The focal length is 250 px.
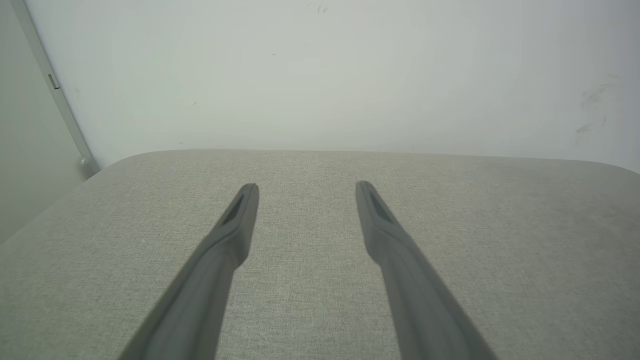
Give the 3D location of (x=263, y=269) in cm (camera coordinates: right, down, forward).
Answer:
(-5.5, 9.7, 23.8)

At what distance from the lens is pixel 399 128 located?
2.166ft

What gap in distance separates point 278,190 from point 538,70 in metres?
0.699

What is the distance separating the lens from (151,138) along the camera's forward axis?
68.2 centimetres

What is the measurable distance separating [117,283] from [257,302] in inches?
5.36

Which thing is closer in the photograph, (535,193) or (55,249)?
(55,249)

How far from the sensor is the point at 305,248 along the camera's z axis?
260 mm

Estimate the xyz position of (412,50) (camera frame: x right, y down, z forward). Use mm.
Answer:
(217, -278, 566)

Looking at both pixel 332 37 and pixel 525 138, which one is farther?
pixel 525 138

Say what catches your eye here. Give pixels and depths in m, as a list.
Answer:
- small clip (53, 81): 0.587 m

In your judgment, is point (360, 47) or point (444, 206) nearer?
point (444, 206)

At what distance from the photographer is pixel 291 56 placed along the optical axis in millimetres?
574

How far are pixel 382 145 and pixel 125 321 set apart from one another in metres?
0.625

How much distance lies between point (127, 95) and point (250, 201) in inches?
29.15

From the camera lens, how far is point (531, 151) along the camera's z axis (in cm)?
68.9

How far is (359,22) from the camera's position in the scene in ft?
1.765

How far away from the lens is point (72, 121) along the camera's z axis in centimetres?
64.9

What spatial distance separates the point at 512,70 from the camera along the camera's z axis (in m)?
0.586
